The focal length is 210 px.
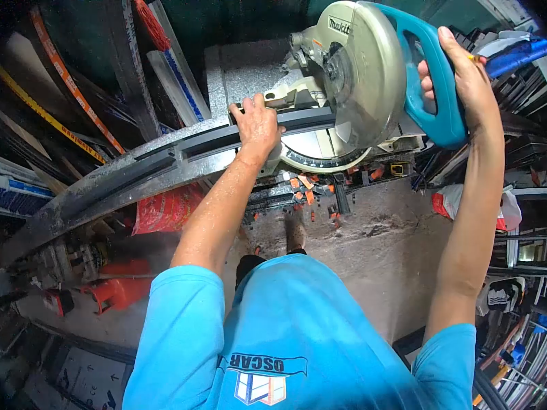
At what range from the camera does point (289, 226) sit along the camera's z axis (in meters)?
1.341

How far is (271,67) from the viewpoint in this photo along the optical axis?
0.571 meters

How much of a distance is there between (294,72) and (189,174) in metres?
0.399

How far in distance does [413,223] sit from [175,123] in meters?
1.685

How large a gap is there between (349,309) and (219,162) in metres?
0.434

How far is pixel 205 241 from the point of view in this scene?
25.2cm

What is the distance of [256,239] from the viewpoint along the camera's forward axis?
4.541 feet

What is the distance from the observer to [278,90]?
41.7 cm

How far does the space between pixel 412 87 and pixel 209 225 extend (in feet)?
1.183

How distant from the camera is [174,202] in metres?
0.846

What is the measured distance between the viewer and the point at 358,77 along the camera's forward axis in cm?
23.9

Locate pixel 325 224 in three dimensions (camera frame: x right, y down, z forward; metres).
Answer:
(0.349, 0.130, 1.381)

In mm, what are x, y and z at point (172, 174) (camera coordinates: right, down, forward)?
(-259, -83, 495)

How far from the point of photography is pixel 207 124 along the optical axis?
0.499 m

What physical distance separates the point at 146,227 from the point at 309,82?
833 millimetres

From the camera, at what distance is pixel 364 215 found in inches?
54.59

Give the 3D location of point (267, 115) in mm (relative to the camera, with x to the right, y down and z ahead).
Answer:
(-12, -186, 409)
